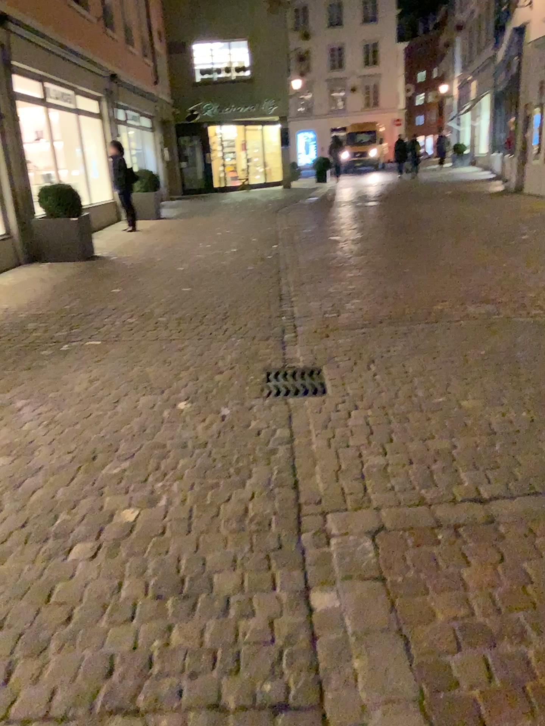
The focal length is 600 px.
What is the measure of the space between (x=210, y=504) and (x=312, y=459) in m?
0.56

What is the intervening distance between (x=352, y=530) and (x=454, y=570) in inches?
15.5

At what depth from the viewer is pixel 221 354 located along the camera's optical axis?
13.9 feet

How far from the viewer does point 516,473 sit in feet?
8.30

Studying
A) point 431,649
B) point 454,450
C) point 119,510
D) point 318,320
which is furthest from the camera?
point 318,320

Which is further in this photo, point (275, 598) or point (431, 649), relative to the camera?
point (275, 598)

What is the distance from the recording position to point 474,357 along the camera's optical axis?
12.8ft

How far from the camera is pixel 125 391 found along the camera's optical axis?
11.9 ft

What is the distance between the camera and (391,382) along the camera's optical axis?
3.58 metres

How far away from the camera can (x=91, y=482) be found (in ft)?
8.56

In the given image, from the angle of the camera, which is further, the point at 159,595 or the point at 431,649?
the point at 159,595

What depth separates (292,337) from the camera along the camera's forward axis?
14.9 ft

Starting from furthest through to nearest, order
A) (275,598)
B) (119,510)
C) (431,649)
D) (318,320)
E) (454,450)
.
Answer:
1. (318,320)
2. (454,450)
3. (119,510)
4. (275,598)
5. (431,649)

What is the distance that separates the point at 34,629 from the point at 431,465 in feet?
5.49

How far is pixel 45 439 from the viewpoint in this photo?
303 centimetres

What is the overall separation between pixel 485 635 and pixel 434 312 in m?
3.49

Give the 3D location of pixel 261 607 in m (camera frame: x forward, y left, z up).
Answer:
(1.86, 0.03, -0.78)

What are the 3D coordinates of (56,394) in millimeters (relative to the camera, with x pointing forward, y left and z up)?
(3605, 1283, -235)

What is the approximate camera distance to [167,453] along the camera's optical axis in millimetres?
2855

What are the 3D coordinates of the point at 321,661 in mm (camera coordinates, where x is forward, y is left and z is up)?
(1658, -136, -842)

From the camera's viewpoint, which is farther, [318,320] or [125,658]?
[318,320]

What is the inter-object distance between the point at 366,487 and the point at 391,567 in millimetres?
506

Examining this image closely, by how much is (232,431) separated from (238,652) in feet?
4.83
